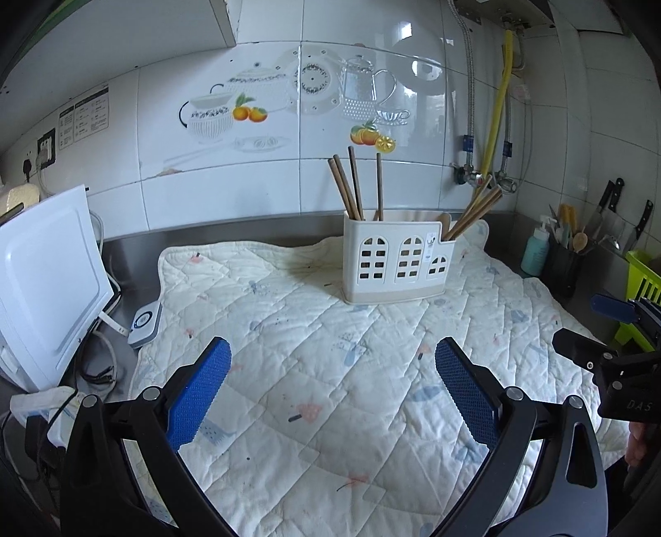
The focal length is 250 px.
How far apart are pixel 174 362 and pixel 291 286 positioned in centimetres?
24.8

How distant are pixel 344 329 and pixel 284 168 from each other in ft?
1.019

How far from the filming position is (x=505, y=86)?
36.9 cm

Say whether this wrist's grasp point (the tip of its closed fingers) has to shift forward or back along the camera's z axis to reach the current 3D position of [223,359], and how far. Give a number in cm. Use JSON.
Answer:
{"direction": "back", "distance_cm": 2.9}

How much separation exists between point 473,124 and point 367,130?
255 millimetres

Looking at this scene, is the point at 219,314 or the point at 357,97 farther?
the point at 357,97

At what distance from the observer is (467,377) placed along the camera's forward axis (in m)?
0.078

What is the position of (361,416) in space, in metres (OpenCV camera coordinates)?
(0.029, 0.155, 0.232)

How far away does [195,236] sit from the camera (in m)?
0.444

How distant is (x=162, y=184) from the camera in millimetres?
396

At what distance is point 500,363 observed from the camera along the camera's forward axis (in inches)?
10.99

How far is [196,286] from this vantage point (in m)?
0.440

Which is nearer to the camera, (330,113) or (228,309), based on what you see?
(228,309)

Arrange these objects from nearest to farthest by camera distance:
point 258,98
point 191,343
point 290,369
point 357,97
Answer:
point 290,369 < point 191,343 < point 258,98 < point 357,97

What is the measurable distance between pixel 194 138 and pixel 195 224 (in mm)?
169

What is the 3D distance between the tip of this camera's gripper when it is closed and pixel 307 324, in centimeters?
24.3

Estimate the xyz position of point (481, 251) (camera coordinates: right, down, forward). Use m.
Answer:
(0.401, -0.043, 0.608)

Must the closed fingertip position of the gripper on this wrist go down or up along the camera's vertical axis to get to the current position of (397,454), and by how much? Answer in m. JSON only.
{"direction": "down", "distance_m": 0.144}

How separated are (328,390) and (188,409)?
22.1 cm

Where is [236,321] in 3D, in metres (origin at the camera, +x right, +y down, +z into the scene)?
(-0.147, 0.083, 0.364)

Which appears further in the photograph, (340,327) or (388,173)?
(388,173)

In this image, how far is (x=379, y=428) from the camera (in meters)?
0.219

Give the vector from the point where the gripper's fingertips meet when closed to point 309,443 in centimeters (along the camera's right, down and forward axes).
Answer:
(-2.2, 13.5, 7.2)

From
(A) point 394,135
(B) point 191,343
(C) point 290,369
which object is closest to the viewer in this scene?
(C) point 290,369

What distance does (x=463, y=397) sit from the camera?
79 millimetres

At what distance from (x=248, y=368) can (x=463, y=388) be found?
0.267 meters

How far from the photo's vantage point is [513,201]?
621mm
